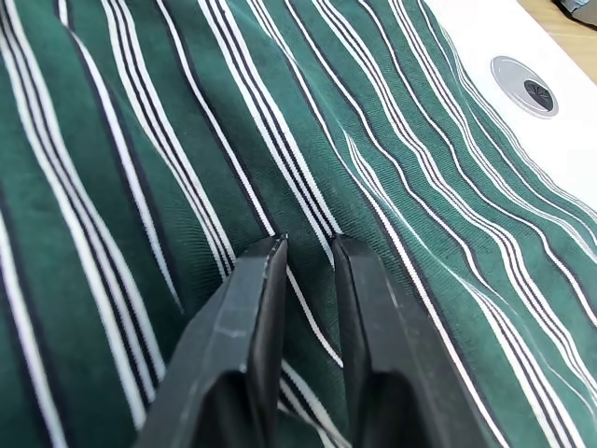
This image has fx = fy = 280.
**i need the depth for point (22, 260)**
I'd say 2.8 inches.

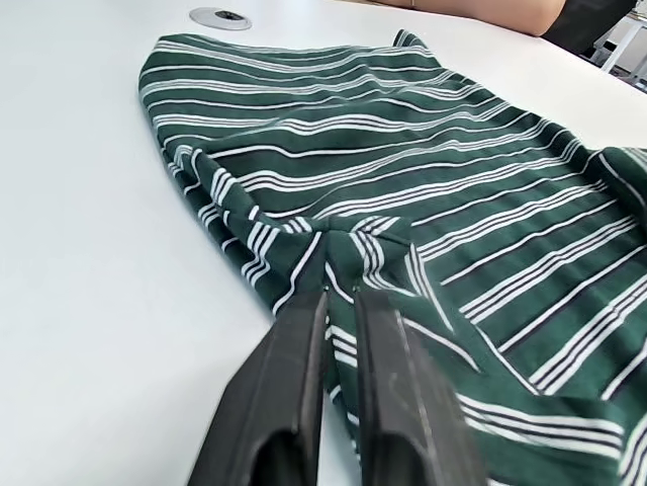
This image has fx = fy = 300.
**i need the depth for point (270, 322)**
I'd say 4.9 inches.

